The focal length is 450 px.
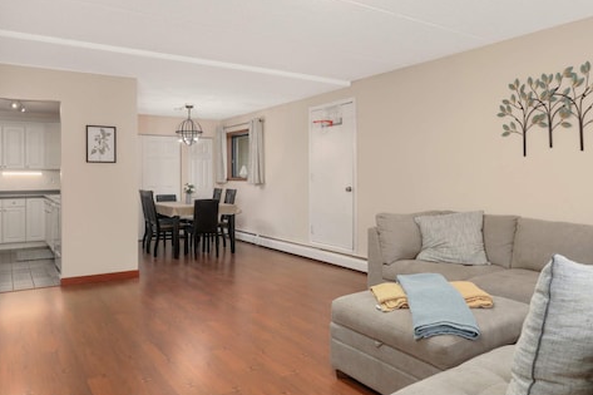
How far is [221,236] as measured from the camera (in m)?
7.63

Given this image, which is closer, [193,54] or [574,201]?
[574,201]

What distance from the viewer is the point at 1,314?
393 cm

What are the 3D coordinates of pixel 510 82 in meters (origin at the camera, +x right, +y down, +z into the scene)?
(1.87, -1.01, 3.93)

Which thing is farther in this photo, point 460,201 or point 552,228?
point 460,201

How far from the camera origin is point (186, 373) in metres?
2.79

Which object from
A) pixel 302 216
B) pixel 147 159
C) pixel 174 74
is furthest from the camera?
pixel 147 159

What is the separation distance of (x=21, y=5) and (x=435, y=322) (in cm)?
323

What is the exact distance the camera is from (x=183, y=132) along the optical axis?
7440 millimetres

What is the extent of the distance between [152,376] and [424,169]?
3273 mm

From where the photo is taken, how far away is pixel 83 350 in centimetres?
314

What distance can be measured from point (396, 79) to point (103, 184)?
3503 mm

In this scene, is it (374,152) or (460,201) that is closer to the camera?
(460,201)

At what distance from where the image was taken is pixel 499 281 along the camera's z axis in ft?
10.6

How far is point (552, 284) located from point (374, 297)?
1573 millimetres

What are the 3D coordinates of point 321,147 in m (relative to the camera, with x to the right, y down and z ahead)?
(0.34, -0.70, 6.26)

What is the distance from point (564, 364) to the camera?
1.19 metres

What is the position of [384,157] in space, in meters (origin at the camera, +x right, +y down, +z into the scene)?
(1.01, -0.47, 5.24)

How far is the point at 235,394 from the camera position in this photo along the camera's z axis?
2529 mm

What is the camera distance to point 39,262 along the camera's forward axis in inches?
245

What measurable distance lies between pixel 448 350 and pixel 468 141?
267cm

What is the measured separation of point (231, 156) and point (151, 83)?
3.42 metres

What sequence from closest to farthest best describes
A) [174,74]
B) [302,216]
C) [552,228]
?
[552,228] → [174,74] → [302,216]
